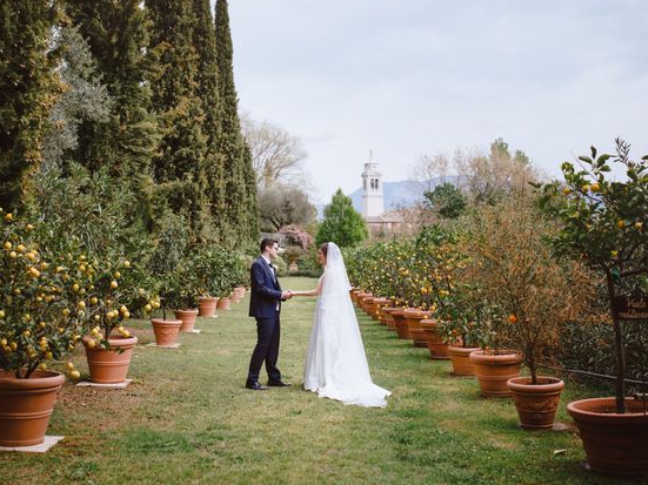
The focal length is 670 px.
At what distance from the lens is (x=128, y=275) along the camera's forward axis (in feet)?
27.9

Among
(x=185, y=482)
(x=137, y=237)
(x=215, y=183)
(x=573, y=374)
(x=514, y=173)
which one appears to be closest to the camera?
(x=185, y=482)

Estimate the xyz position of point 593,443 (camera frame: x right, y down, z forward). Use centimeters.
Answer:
(203, 152, 510)

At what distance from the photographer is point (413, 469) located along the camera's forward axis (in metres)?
5.38

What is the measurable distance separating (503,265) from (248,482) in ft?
12.1

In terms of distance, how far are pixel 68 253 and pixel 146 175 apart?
8414 millimetres

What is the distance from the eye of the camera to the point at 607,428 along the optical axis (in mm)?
4969

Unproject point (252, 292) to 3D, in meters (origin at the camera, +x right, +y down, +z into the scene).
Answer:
(-1.01, 0.71, 9.50)

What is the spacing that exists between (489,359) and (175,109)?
40.3 feet

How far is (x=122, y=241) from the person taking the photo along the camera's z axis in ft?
34.5

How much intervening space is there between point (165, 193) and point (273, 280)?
804 cm

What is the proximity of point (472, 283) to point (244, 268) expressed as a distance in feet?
50.6

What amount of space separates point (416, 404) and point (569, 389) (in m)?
2.06

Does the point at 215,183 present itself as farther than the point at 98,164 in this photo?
Yes

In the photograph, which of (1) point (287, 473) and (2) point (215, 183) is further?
(2) point (215, 183)

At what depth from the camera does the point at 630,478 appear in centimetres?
496

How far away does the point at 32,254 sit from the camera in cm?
609

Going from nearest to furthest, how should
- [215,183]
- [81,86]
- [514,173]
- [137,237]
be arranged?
[137,237], [81,86], [215,183], [514,173]

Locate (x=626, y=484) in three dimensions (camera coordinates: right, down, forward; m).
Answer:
(2.17, 1.74, 4.86)

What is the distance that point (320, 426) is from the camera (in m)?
6.88

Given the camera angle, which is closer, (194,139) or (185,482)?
(185,482)

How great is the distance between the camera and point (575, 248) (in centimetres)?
539

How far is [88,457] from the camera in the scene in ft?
18.3
